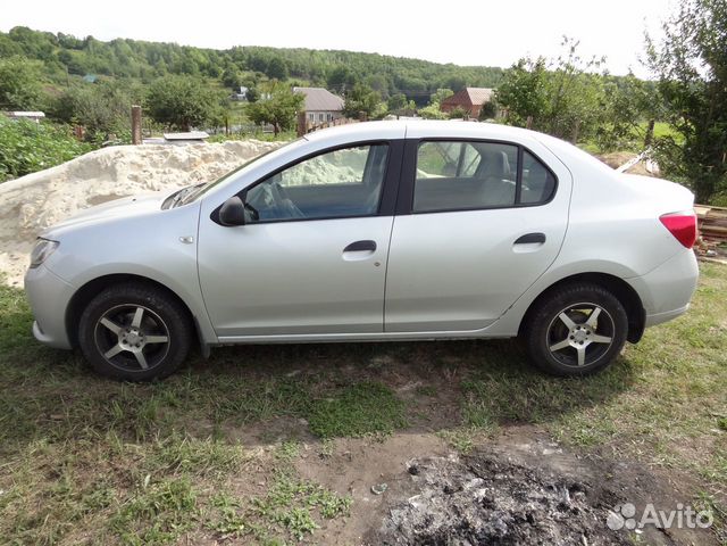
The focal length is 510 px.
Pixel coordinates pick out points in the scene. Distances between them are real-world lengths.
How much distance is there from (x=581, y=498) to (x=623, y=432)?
725mm

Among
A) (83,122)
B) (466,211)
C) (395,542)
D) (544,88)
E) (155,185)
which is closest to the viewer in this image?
(395,542)

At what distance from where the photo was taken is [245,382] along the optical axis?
346 cm

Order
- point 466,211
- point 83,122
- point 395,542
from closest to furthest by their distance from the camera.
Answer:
point 395,542 → point 466,211 → point 83,122

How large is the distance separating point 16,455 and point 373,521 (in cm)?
195

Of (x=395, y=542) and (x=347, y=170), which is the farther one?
(x=347, y=170)

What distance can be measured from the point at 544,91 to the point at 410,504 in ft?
59.8

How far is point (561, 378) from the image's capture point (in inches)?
140

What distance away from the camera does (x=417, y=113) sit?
70.3 metres

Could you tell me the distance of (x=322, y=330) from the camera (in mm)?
3367

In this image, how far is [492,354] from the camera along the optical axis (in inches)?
154

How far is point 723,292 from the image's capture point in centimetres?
531

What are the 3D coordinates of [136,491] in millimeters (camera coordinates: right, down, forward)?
(-1114, 1075, 2488)

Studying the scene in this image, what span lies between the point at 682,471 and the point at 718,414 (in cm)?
77

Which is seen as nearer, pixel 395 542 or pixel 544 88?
pixel 395 542

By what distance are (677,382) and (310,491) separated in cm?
271

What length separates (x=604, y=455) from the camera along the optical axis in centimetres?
282

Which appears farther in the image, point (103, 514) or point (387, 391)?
point (387, 391)

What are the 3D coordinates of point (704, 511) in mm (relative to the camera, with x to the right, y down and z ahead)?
(1658, 1156, 2459)

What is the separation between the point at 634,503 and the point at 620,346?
4.12ft

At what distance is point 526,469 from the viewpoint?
106 inches

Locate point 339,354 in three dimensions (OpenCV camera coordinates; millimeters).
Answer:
(-187, 621, 3873)

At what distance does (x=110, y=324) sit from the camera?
3.29 m
